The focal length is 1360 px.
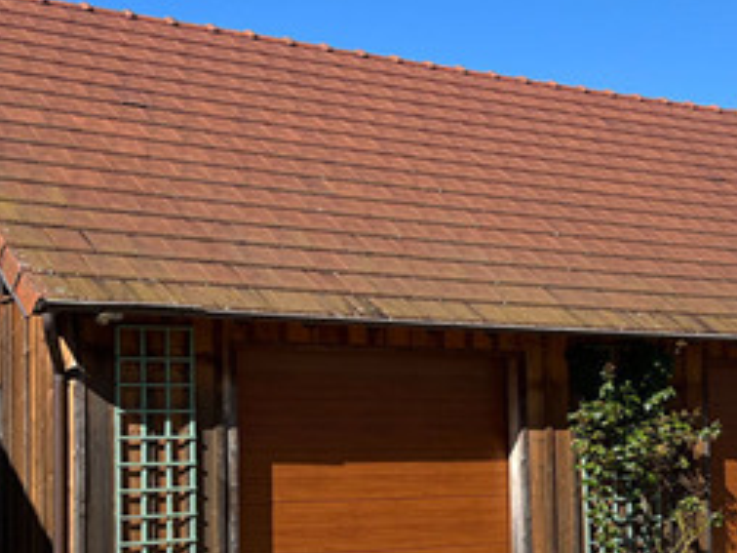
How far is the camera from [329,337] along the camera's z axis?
1133cm

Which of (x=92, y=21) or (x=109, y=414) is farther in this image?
(x=92, y=21)

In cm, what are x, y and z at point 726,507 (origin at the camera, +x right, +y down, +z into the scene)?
(358, 230, 1326)

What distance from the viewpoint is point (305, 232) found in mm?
11736

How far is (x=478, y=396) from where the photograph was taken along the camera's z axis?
1216cm

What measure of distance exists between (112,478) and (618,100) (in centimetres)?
925

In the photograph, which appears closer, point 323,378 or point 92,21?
point 323,378

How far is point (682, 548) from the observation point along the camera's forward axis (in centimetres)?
1264

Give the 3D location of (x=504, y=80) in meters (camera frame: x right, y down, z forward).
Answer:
(1.63, -2.32, 16.31)

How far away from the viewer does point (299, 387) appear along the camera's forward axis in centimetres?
1136

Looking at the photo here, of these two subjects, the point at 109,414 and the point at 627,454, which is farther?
the point at 627,454

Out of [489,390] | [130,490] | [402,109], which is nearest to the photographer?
[130,490]

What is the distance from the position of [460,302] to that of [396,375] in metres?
0.87

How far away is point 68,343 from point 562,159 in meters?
6.73

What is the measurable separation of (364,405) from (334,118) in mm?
3606

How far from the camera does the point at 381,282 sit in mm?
11416

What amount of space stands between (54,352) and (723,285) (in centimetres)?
677

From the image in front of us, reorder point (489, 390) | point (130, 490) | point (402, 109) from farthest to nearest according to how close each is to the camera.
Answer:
point (402, 109) → point (489, 390) → point (130, 490)

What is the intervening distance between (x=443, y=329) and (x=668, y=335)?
2.24 metres

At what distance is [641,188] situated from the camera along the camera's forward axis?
49.7 ft

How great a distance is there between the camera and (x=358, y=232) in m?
12.0

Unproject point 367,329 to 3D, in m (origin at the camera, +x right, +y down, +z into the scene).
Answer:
(-0.01, 0.45, 11.52)

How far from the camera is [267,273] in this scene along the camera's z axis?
1092cm
